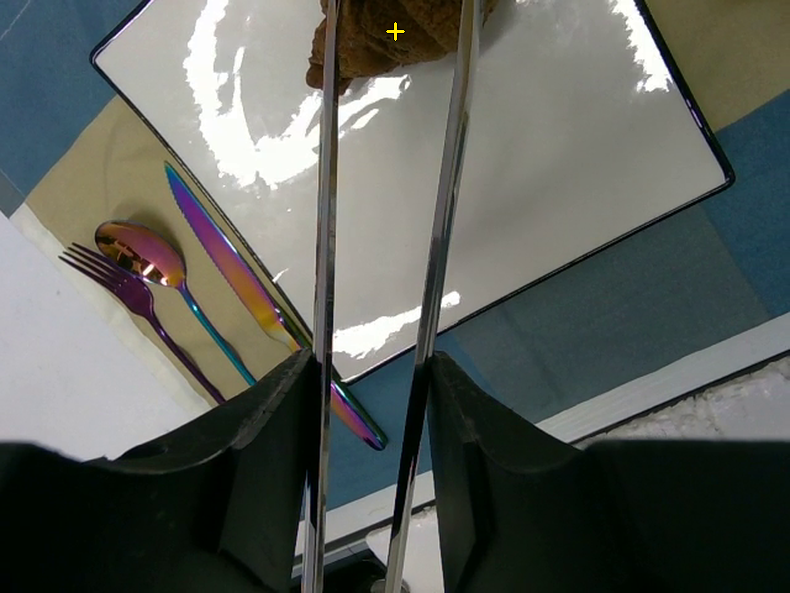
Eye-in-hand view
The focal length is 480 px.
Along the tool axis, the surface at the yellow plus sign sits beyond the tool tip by 105 millimeters.
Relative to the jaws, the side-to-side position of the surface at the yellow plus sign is 7 millimeters to the right.
